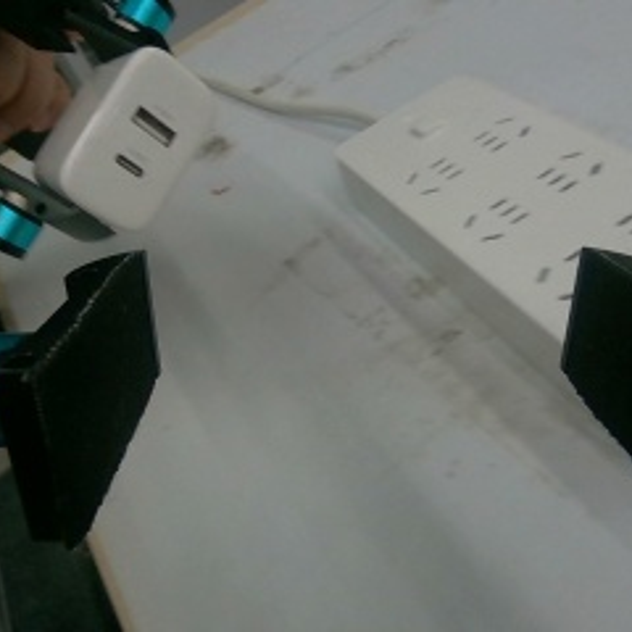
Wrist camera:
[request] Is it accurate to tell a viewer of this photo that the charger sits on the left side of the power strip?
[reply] Yes
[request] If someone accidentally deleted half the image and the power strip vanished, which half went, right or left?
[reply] Right
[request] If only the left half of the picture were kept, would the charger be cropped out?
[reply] No
